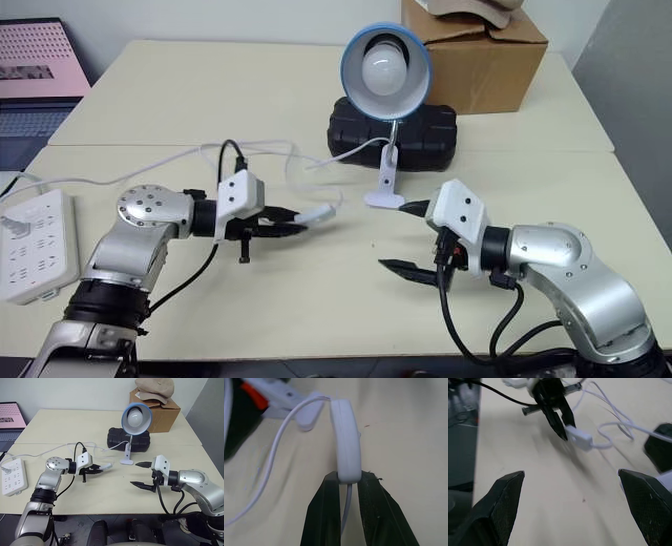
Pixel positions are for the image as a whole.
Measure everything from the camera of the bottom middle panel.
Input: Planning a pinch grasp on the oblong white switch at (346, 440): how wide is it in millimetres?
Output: 14
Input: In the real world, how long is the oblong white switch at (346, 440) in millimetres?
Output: 53
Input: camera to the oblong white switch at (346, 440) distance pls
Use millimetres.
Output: 80
